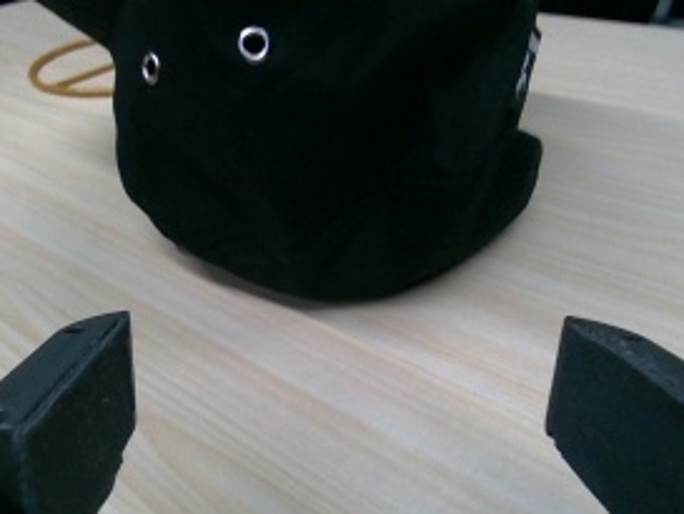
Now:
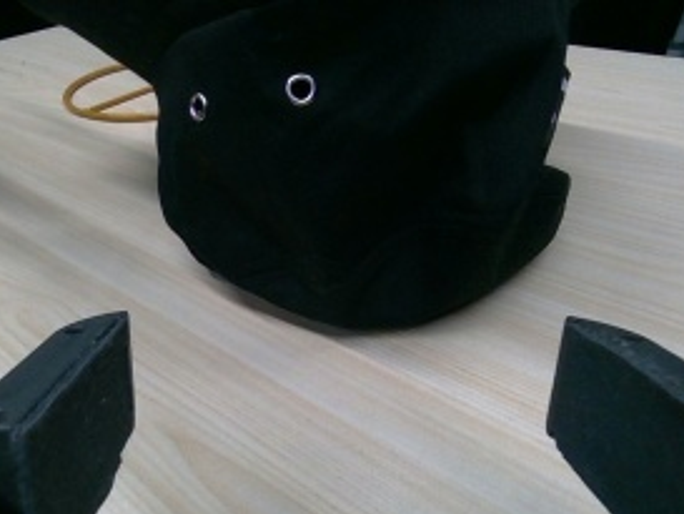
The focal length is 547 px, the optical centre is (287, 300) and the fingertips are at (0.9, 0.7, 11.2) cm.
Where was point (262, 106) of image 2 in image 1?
[215, 65]
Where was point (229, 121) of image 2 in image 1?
[182, 82]
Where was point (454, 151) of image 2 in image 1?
[419, 113]
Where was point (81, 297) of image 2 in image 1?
[43, 275]
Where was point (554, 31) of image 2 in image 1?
out of view
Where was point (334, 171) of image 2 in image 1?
[293, 135]
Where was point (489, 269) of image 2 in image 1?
[458, 237]
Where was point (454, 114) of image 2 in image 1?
[418, 73]
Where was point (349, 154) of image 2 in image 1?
[308, 116]
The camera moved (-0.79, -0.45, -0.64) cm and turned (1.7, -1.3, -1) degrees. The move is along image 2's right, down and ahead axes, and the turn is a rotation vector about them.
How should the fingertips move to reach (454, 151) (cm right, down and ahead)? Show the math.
Match in image 1: (419, 113)
Lens distortion: small
Without the rotation = (419, 113) rotated by (-1.7, 1.3, 1) degrees = (434, 132)
Shift in x = 434 - 454 = -20 px
Pixels from centre = 434 - 287 = 147 px
Depth = (focal length · move right - pixels from centre · move ahead) / shift = (547 · (-0.79) - 147 · (-0.64)) / (-20) = (-432.13 - (-94.08)) / (-20) = -338.05 / (-20) = 16.9 cm
Right of the camera = (x - centre x) · depth / focal length = (454 - 287) · 16.9 / 547 = 5.2 cm
Down from the camera = (y - centre y) · depth / focal length = (151 - 300) · 16.9 / 547 = -4.6 cm
Offset = (right, down, depth) - fingertips = (5.2, -4.6, 16.9) - (0.9, 0.7, 11.2) = (4.3, -5.3, 5.7) cm
Between the fingers? no
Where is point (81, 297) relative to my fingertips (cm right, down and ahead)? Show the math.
Match in image 1: (43, 275)
Lens distortion: small
Without the rotation = (43, 275) rotated by (-1.7, 1.3, 1) degrees = (58, 287)
Shift in x = 58 - 81 = -23 px
Pixels from centre = 58 - 287 = -229 px
Depth = (focal length · move right - pixels from centre · move ahead) / shift = (547 · (-0.79) - (-229) · (-0.64)) / (-23) = (-432.13 - 146.56) / (-23) = -578.69 / (-23) = 25.2 cm
Right of the camera = (x - centre x) · depth / focal length = (81 - 287) · 25.2 / 547 = -9.5 cm
Down from the camera = (y - centre y) · depth / focal length = (297 - 300) · 25.2 / 547 = -0.1 cm
Offset = (right, down, depth) - fingertips = (-9.5, -0.1, 25.2) - (0.9, 0.7, 11.2) = (-10.4, -0.8, 14.0) cm
Between the fingers? no
